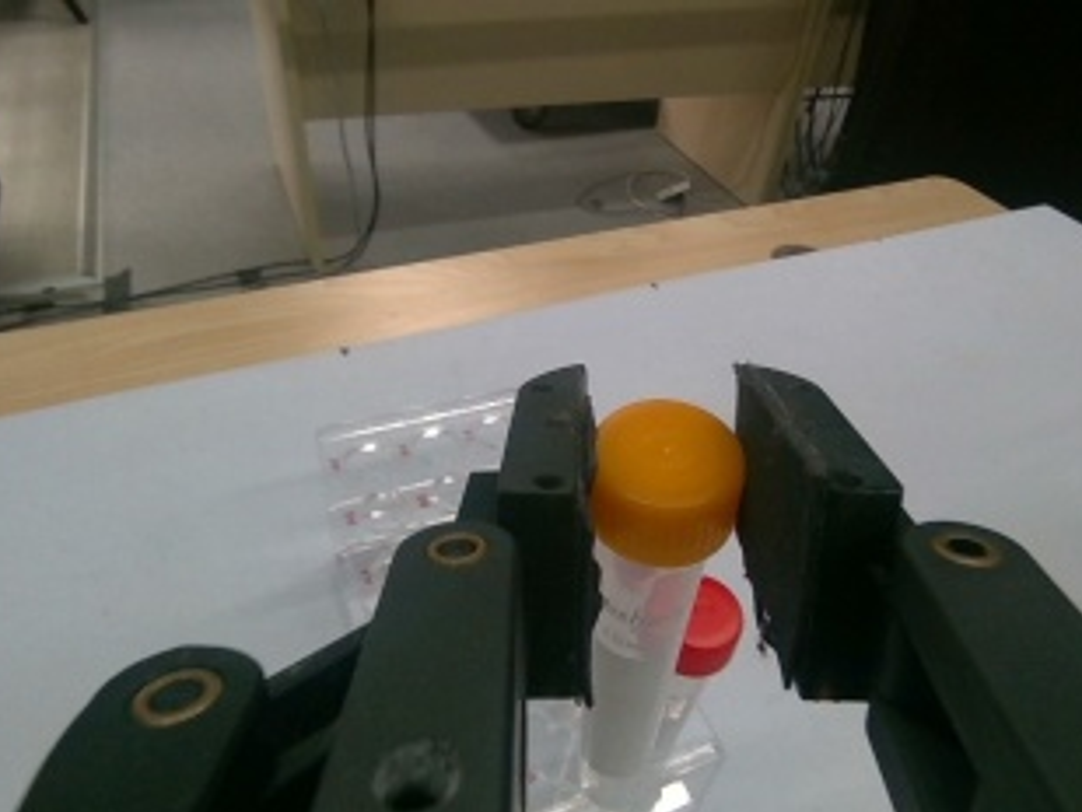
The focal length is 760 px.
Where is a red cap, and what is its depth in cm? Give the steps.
Location: (716, 621)
Endpoints: (700, 676), (727, 585)
Size in the image = √((727 − 700)² + (676 − 585)²) = 95 px
True size ≈ 2.1 cm
Depth = focal length × true size / size in the image = 760 × 2.1 / 95 = 16.8 cm
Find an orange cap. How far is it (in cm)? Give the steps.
Location: (670, 470)
Endpoints: (660, 565), (675, 405)
Size in the image = √((675 − 660)² + (565 − 405)²) = 161 px
True size ≈ 2.3 cm
Depth = focal length × true size / size in the image = 760 × 2.3 / 161 = 10.9 cm
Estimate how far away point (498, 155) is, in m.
2.15
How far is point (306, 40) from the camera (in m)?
1.34
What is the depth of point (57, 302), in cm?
147.9
